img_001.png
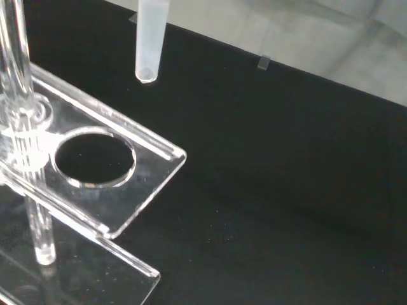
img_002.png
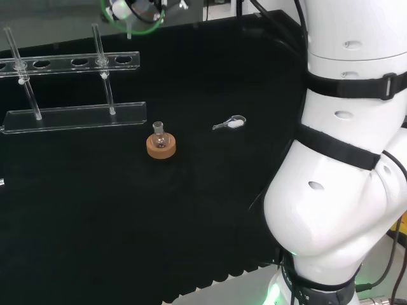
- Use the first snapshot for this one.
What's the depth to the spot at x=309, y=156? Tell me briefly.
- About 55.3 centimeters from the camera.
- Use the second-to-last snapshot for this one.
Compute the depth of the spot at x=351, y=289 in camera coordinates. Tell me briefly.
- Maybe 41.8 centimeters.
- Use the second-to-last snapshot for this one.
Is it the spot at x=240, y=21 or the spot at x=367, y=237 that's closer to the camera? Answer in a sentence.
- The closer one is the spot at x=367, y=237.
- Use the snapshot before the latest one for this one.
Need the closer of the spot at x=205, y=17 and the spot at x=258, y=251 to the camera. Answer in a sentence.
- The spot at x=258, y=251 is closest.
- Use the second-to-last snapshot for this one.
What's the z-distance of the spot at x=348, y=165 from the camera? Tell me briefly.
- Depth: 55.8 centimeters.
